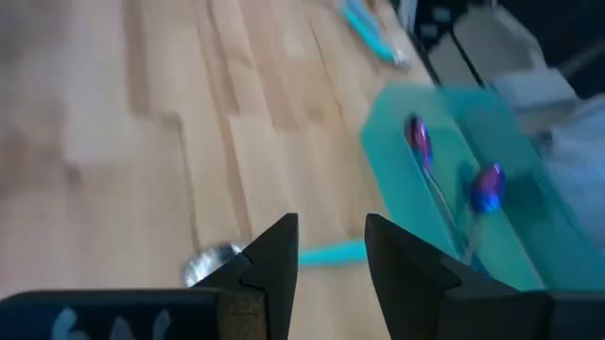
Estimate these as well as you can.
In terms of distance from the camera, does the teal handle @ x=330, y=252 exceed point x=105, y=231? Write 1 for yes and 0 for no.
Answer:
1
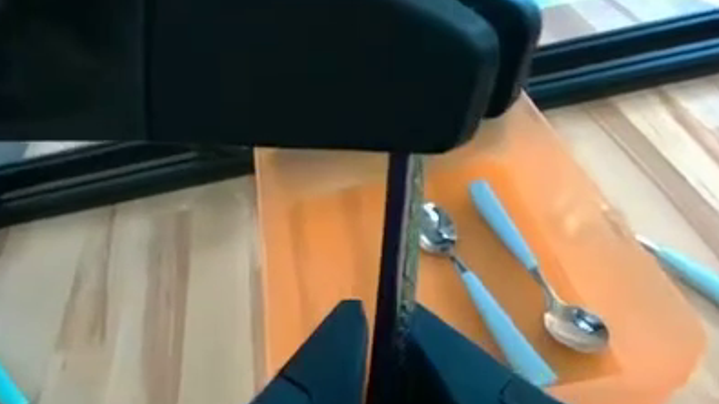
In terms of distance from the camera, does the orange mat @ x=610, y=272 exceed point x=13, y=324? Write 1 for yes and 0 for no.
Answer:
0
